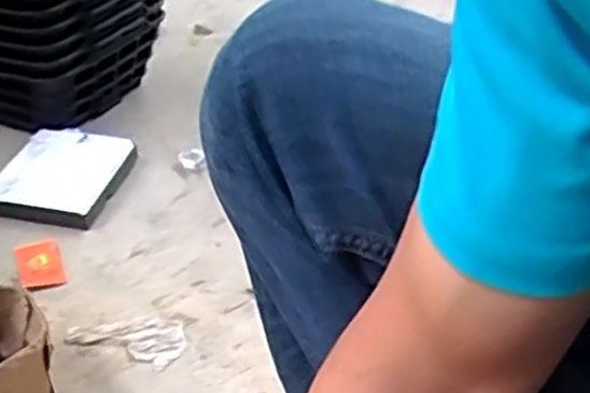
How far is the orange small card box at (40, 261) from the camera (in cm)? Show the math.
Endpoints: (33, 242), (45, 289)
Physical size ≈ 6.0 cm
Size in the image = √((45 − 33)² + (289 − 242)²) = 49 px
Focal length ≈ 790 px
Distance = focal length × physical size ÷ size in the image = 790 × 6.0 ÷ 49 = 96.7 cm
